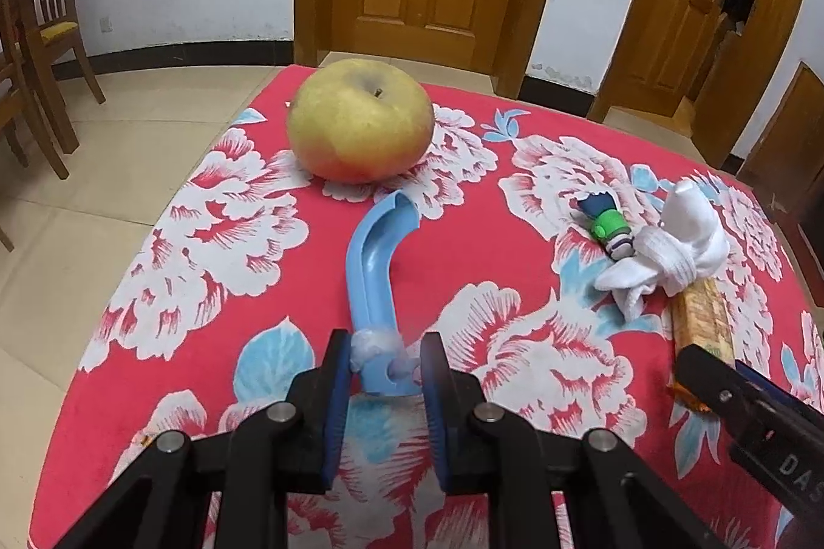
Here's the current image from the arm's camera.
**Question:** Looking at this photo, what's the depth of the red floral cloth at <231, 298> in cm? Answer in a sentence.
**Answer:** The camera is 15.4 centimetres from the red floral cloth at <231, 298>.

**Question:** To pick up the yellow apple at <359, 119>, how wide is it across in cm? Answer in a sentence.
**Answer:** My estimate is 7.4 centimetres.

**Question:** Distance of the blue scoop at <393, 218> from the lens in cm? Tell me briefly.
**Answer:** Close to 14.6 centimetres.

